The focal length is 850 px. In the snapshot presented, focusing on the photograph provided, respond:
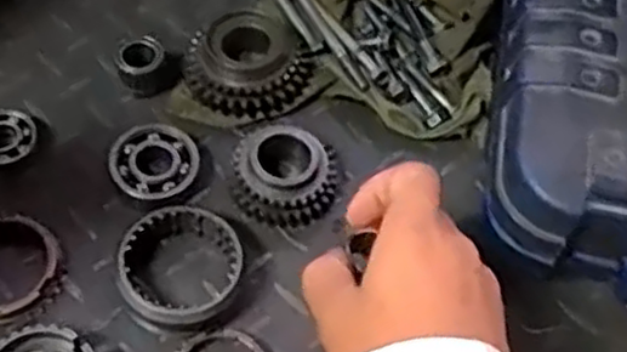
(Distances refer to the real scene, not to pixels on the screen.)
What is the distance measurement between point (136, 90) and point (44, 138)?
64 millimetres

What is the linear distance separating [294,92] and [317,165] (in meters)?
0.063

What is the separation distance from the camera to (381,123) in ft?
1.712

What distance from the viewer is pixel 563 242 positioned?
428 mm

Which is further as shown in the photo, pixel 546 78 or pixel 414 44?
pixel 414 44

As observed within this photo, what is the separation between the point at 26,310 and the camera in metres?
0.440

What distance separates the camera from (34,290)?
0.445 m

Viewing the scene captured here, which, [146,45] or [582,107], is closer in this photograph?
[582,107]

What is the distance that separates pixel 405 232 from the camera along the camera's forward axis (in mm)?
364

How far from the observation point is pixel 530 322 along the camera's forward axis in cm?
47.7

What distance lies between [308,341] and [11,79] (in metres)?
0.247

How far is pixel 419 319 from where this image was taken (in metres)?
0.338

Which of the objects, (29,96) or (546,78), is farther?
(29,96)

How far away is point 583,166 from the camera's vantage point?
422 millimetres

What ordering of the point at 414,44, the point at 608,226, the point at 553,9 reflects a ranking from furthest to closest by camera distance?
the point at 414,44 > the point at 553,9 > the point at 608,226

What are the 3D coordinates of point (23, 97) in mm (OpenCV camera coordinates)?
(-179, -48, 517)

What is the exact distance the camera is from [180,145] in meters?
0.500

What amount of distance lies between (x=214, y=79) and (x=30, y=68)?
11.7cm

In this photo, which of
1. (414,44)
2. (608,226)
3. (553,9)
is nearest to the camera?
(608,226)

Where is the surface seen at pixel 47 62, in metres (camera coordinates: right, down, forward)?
(-0.169, -0.072, 0.532)

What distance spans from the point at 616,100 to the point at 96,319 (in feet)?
0.972

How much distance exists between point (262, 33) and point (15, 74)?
0.157 m

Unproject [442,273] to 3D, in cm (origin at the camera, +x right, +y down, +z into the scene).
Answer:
(5.2, 3.9, 34.6)
